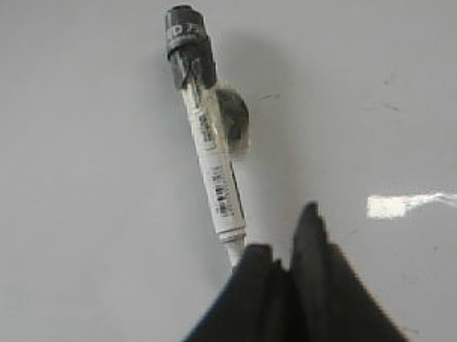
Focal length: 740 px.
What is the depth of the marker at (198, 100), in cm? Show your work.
True size ≈ 12.4 cm
Endpoints: (180, 7), (229, 260)
Size in the image = √((229 - 180)² + (260 - 7)²) = 258 px
Depth = focal length × true size / size in the image = 740 × 12.4 / 258 = 35.6 cm
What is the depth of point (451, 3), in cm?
38.3
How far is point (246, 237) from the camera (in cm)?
36.4
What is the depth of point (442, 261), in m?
0.357
